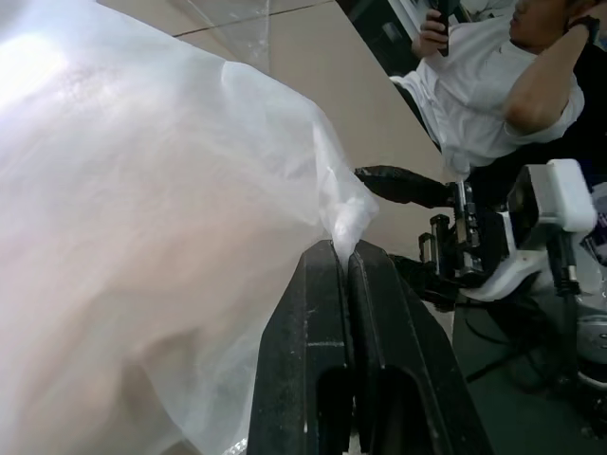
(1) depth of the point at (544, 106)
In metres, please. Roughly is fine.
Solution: roughly 0.85 metres
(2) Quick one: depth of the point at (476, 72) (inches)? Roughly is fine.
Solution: roughly 37 inches
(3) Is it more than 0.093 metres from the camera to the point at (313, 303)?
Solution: nope
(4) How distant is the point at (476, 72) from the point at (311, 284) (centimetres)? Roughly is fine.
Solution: roughly 105 centimetres
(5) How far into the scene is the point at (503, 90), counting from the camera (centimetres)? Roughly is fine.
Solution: roughly 92 centimetres
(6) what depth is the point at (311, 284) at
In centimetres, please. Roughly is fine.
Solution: roughly 7 centimetres
